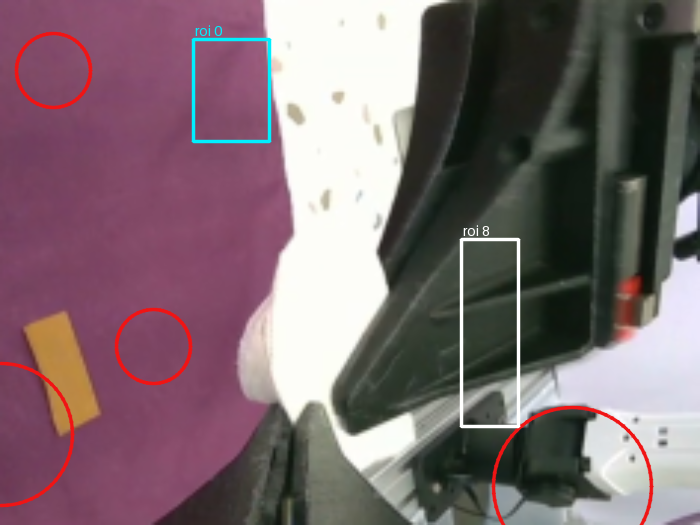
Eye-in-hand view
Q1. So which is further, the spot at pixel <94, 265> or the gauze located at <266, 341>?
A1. the spot at pixel <94, 265>

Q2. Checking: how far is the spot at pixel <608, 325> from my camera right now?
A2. 173 millimetres

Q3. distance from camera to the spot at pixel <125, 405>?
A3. 325 millimetres

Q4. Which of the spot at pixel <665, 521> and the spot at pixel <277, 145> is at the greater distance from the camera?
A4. the spot at pixel <665, 521>

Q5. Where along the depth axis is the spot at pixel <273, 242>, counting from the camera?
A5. 428 millimetres

